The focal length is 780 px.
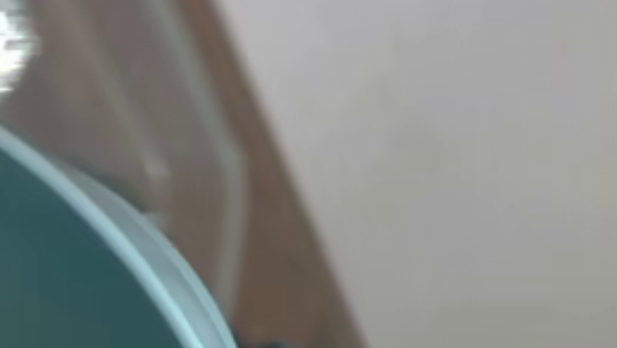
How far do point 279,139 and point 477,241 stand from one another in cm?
25.9

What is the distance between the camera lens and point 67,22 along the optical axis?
28.0cm

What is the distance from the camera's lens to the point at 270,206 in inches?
28.03

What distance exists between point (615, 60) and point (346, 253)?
35.2 centimetres

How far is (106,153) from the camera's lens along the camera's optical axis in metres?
0.316

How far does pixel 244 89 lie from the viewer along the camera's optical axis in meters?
0.688

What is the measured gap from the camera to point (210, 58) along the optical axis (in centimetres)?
61.6

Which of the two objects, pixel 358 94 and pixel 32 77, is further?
pixel 358 94

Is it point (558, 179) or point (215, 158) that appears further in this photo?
point (558, 179)

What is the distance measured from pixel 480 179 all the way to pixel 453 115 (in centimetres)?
9.2

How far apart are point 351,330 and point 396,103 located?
34.9 cm

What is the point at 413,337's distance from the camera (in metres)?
1.004

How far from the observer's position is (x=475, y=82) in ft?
2.311

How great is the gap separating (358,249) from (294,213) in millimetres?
128

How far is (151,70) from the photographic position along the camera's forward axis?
0.957 feet

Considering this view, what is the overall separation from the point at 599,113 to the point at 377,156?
0.205 m

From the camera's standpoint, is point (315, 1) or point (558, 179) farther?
point (558, 179)

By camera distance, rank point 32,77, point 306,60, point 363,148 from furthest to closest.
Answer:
point 363,148, point 306,60, point 32,77

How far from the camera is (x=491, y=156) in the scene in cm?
76.8

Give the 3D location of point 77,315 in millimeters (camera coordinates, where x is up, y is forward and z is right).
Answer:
(-22, 119, -37)

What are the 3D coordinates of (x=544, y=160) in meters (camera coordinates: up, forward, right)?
(0.012, 0.772, 0.227)

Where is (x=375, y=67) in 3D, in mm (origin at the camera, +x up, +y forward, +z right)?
(93, 696, 57)

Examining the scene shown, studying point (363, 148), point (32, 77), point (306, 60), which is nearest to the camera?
point (32, 77)
